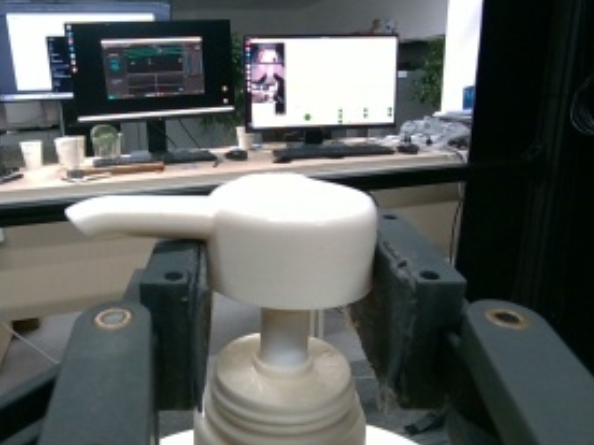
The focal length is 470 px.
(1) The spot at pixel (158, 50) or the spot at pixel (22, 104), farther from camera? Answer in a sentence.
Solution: It would be the spot at pixel (22, 104).
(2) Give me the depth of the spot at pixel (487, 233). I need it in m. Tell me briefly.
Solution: Roughly 1.35 m from the viewpoint.
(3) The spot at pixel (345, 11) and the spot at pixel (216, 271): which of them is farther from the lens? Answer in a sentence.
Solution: My answer is the spot at pixel (345, 11).
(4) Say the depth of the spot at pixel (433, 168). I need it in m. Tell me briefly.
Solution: Roughly 1.15 m from the viewpoint.
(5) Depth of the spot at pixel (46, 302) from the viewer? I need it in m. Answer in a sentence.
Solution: Its depth is about 1.34 m.
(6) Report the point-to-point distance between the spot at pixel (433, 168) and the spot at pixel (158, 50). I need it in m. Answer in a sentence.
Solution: I'd say 1.04 m.
